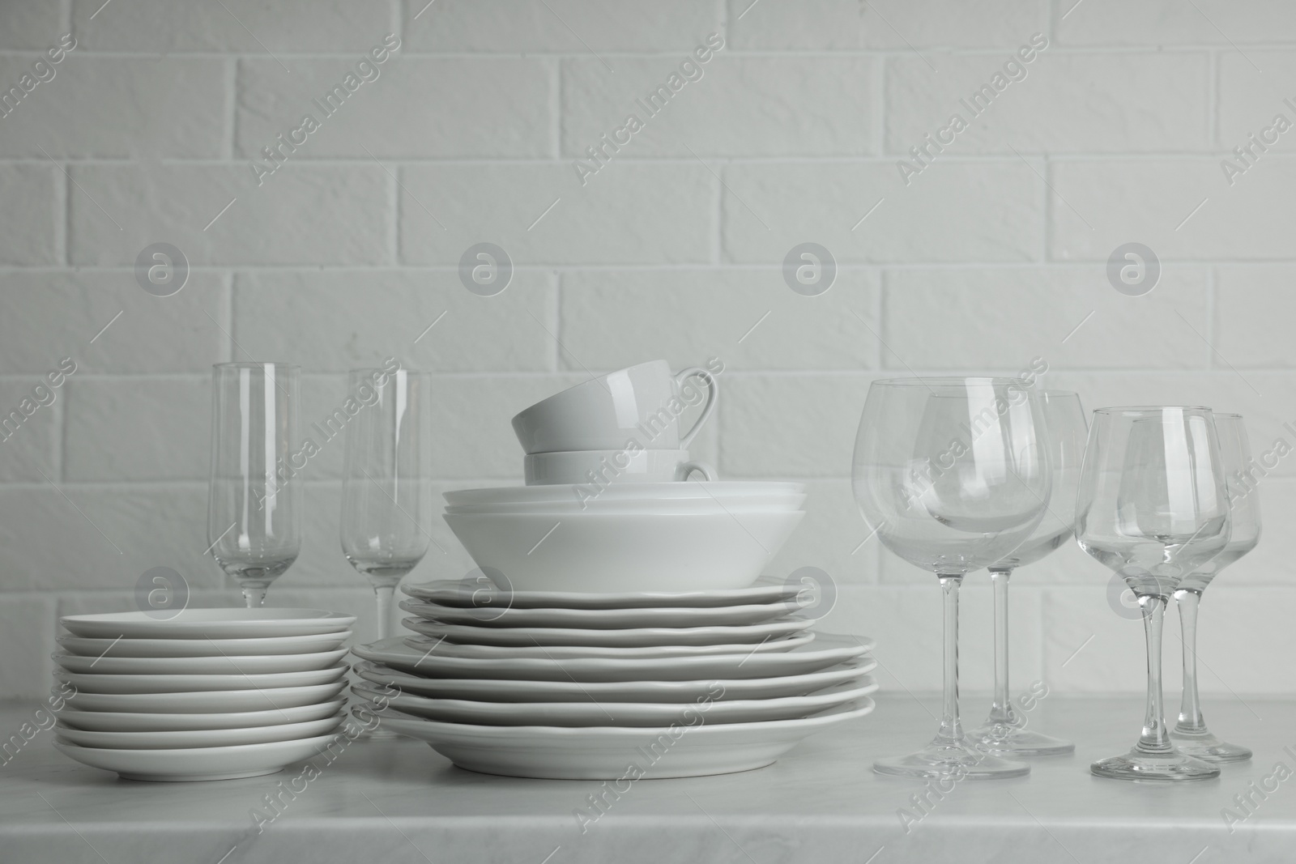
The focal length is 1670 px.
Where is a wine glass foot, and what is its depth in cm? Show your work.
Pixel: (950, 764)
Edges: (874, 763), (1029, 766)
Apparent size = sqrt((1029 - 874)^2 + (766 - 763)^2) = 155 px
Real size: about 8.0 cm
Depth = focal length * real size / apparent size = 1670 * 8.0 / 155 = 86.2 cm
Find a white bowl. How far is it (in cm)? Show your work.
Pixel: (624, 550)
Edges: (460, 542), (779, 546)
Apparent size = sqrt((779 - 460)^2 + (546 - 542)^2) = 319 px
Real size: about 16.8 cm
Depth = focal length * real size / apparent size = 1670 * 16.8 / 319 = 87.9 cm
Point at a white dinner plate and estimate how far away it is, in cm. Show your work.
Pixel: (624, 669)
Edges: (355, 653), (872, 645)
Apparent size = sqrt((872 - 355)^2 + (653 - 645)^2) = 517 px
Real size: about 26.0 cm
Depth = focal length * real size / apparent size = 1670 * 26.0 / 517 = 84.0 cm
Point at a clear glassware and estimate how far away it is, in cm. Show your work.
Pixel: (952, 513)
Edges: (949, 773), (952, 381)
Apparent size = sqrt((952 - 949)^2 + (773 - 381)^2) = 392 px
Real size: about 19.8 cm
Depth = focal length * real size / apparent size = 1670 * 19.8 / 392 = 84.4 cm
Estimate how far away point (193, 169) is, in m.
1.204
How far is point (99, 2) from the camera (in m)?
1.211
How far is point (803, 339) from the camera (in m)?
1.200
